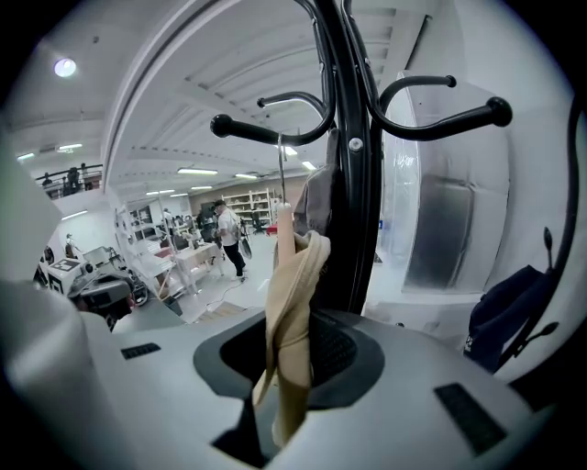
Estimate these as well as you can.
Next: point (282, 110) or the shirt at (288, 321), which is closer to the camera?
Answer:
shirt at (288, 321)
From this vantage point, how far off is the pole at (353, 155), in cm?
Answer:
10.8
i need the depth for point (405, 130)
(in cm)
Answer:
7.8
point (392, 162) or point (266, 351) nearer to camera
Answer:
point (266, 351)
